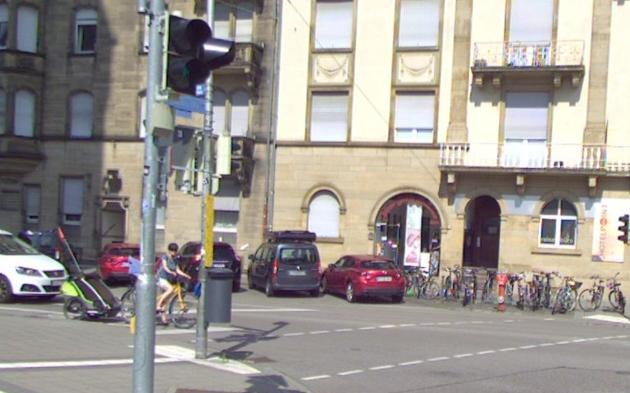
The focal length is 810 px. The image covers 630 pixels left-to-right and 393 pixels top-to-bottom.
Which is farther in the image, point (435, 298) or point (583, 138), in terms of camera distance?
point (583, 138)

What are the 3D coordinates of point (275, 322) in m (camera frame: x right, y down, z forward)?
(-0.85, 2.63, 17.35)

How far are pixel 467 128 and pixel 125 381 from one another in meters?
23.5

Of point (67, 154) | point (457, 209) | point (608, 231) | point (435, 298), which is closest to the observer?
point (435, 298)

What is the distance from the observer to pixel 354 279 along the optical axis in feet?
83.0

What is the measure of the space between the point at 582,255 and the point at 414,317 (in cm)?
1182

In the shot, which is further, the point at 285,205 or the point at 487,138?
the point at 285,205

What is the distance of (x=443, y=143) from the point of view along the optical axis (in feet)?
99.1

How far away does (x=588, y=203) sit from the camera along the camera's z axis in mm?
29040

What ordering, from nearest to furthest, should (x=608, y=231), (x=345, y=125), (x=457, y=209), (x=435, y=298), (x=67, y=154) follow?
(x=435, y=298) → (x=608, y=231) → (x=457, y=209) → (x=345, y=125) → (x=67, y=154)

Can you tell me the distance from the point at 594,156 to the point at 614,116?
1902 mm

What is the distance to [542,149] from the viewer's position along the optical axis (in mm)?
28968

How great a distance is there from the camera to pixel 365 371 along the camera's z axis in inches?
432

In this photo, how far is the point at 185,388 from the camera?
8.81 m

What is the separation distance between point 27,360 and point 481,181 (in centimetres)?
2277

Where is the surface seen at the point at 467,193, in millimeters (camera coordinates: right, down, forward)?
(5787, -81, 30541)

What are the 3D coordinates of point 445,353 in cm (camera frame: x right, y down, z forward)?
(213, 247, 1290)

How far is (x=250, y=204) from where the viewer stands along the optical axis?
33567 millimetres

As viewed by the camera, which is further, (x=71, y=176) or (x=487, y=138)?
(x=71, y=176)

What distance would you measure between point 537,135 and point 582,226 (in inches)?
147

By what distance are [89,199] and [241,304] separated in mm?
16602

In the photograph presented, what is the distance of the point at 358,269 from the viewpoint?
2521 centimetres

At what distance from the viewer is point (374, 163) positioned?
105 ft
